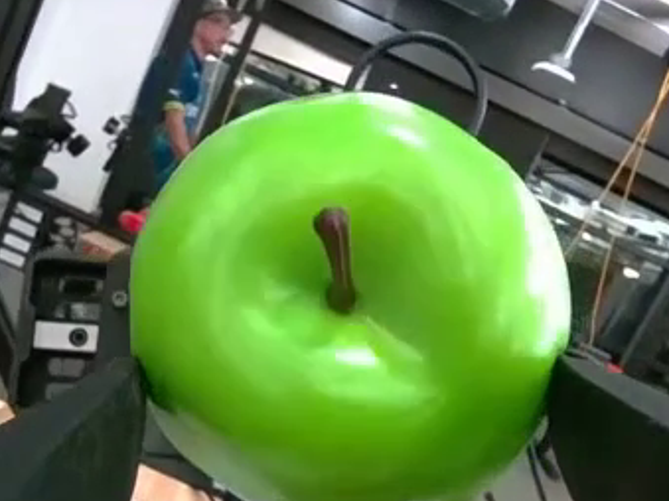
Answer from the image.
Between the spot at pixel column 32, row 119 and the spot at pixel column 614, row 290, the more distant from the lens is the spot at pixel column 614, row 290.
The distance from the camera to the spot at pixel column 42, row 397 is twenty-two centimetres.
The camera's distance to the spot at pixel column 604, row 50 comes out to four hundred thirty-two centimetres.
Measured from the camera, the spot at pixel column 324, row 20 is four hundred twenty-five centimetres away.
The estimated depth of the spot at pixel column 626, row 237 from the camera is four hundred forty-eight centimetres.
The spot at pixel column 612, row 18 appears at a camera distance of four hundred twenty centimetres.
